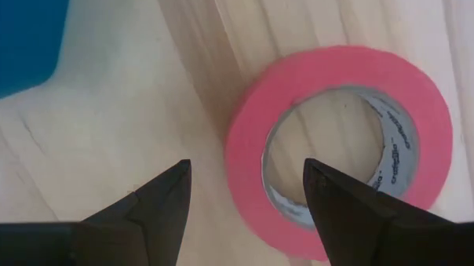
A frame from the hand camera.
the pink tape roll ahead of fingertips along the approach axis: 0.9 inches
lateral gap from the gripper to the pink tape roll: 2.1 inches right
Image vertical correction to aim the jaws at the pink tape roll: Up
